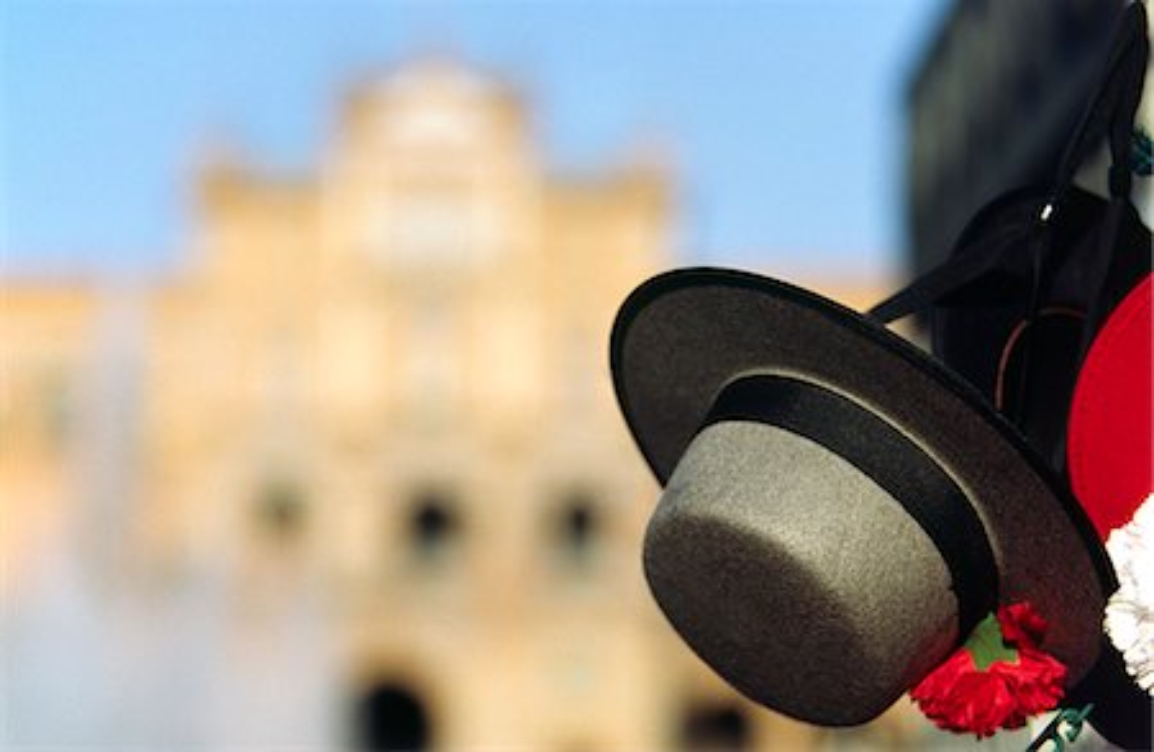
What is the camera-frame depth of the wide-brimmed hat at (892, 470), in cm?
173.6
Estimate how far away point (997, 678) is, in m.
1.728
